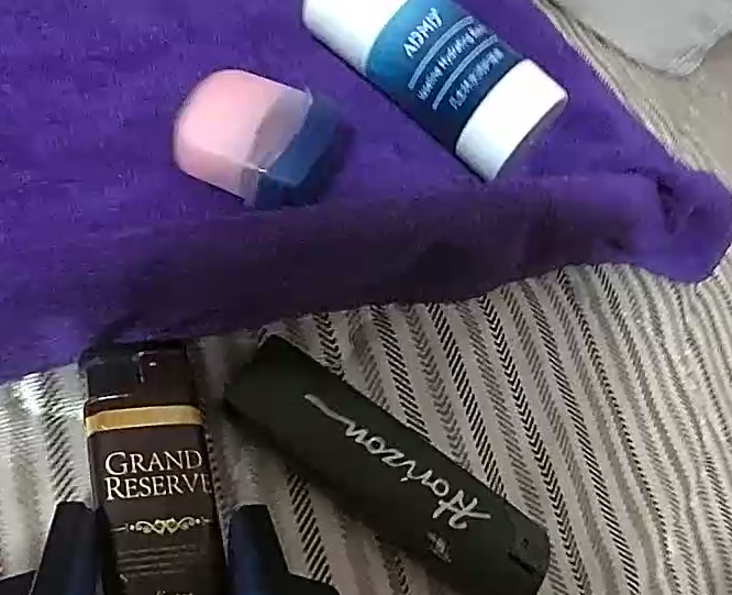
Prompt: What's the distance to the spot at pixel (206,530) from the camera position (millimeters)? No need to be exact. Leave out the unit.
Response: 113

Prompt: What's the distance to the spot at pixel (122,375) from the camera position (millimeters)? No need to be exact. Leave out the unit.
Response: 123

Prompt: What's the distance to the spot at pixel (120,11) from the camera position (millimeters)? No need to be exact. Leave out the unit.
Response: 188

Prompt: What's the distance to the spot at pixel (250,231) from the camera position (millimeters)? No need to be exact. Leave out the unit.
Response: 118

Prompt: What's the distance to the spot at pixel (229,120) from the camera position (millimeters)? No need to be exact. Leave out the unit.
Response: 152

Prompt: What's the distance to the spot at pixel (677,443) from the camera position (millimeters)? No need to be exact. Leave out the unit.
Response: 182

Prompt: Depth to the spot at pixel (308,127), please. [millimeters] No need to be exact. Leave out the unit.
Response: 156

